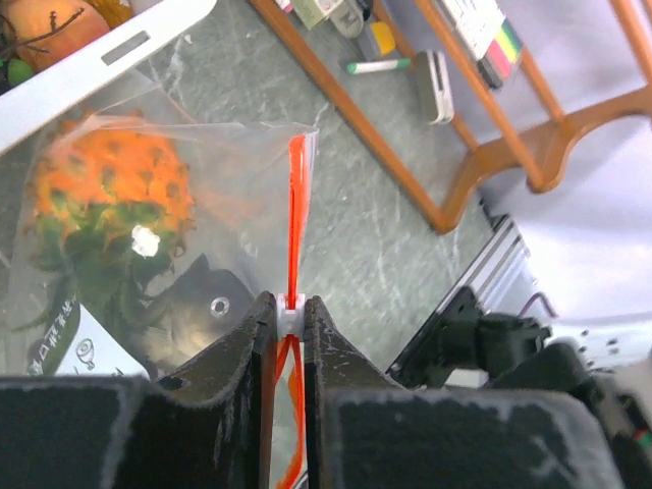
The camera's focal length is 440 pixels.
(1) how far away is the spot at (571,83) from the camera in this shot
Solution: I'd say 24.0 inches.
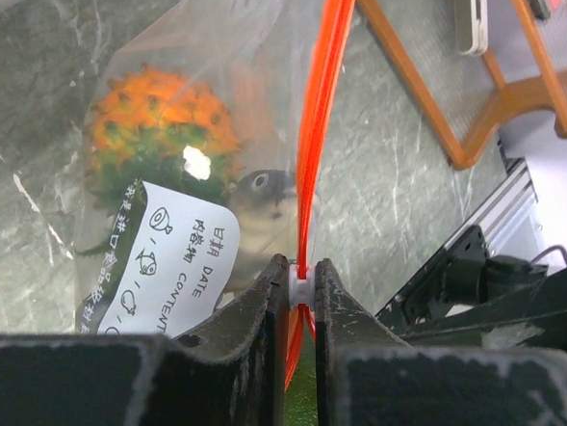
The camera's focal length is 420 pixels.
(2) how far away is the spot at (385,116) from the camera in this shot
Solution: I'd say 20.2 inches.
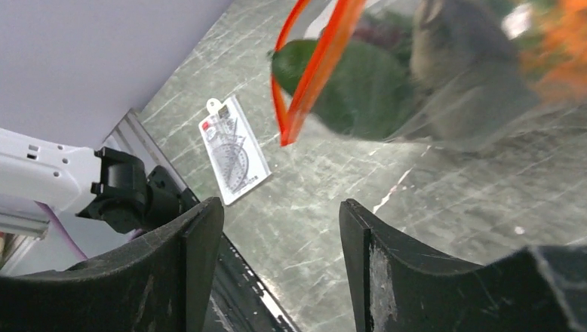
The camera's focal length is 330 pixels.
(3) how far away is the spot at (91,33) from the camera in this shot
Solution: I'd say 21.8 inches.
